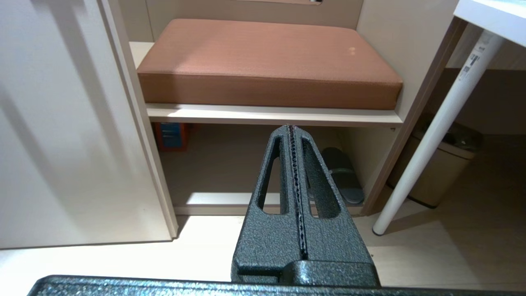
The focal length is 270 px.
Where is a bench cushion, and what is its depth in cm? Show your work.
Location: (218, 62)
Opposite edges: (143, 60), (390, 67)
Span in the image = sqrt((390 - 143)^2 + (67 - 60)^2) = 247 px
Physical span ≈ 66.5 cm
Depth = focal length * physical span / span in the image = 270 * 66.5 / 247 = 72.7 cm
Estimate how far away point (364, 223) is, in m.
0.94
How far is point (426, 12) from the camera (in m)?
0.60
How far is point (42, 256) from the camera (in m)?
0.80
